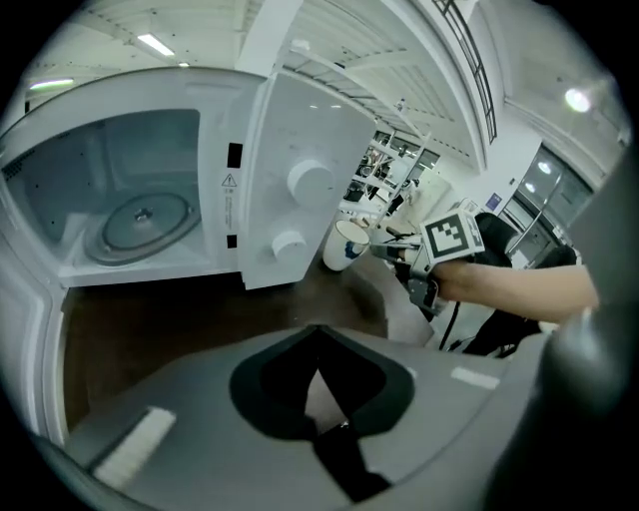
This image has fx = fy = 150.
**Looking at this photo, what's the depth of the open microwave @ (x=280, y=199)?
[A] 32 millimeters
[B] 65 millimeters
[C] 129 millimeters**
[C] 129 millimeters

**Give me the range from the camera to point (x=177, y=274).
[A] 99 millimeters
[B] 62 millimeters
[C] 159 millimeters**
[C] 159 millimeters

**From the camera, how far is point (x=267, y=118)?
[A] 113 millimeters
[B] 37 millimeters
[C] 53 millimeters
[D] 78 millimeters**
[D] 78 millimeters

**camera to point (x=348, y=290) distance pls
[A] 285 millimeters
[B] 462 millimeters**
[A] 285 millimeters

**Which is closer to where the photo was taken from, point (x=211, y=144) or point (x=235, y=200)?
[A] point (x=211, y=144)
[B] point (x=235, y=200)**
[A] point (x=211, y=144)

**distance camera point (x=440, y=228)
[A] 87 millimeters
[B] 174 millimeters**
[B] 174 millimeters

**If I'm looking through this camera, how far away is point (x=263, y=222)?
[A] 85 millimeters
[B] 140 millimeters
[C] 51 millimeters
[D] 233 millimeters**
[B] 140 millimeters

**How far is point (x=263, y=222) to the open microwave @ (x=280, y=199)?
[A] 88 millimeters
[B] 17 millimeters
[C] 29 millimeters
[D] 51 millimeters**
[C] 29 millimeters

